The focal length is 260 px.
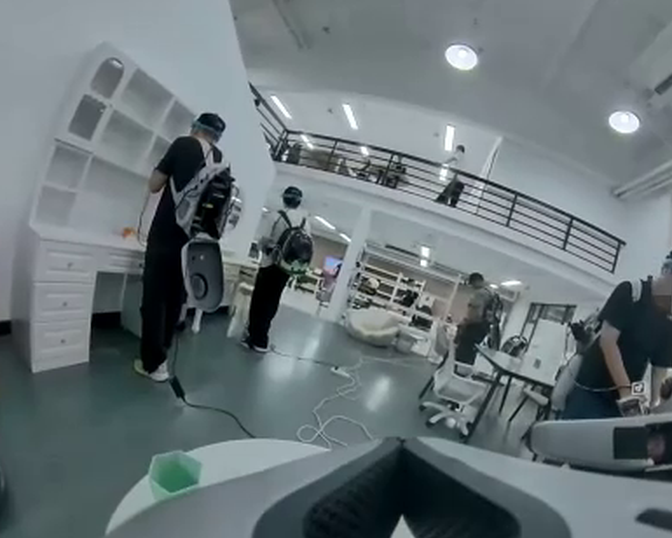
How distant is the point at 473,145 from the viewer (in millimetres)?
5659

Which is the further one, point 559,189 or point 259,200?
point 559,189

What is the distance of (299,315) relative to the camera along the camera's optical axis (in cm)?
475.9

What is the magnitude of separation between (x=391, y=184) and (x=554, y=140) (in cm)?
351.4

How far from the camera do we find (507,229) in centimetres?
407.6

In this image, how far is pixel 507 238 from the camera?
4.080 metres

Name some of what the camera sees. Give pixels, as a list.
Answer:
- green cup (173, 474)

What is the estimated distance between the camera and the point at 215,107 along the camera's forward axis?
7.654ft

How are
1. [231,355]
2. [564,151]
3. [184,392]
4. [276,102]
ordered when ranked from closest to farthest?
[184,392] < [231,355] < [564,151] < [276,102]

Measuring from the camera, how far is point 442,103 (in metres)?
4.735

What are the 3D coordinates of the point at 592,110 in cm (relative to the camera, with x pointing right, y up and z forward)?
(437.7, 320.4, 312.3)

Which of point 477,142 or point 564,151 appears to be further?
point 477,142

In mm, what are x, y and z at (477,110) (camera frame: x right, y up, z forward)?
(2618, 3295, 4490)

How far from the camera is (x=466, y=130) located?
538.5 centimetres

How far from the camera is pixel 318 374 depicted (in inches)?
97.22

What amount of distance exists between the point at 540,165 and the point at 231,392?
6.591m

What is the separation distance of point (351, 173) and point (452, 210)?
227.0cm

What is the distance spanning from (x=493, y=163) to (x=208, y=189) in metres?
5.535
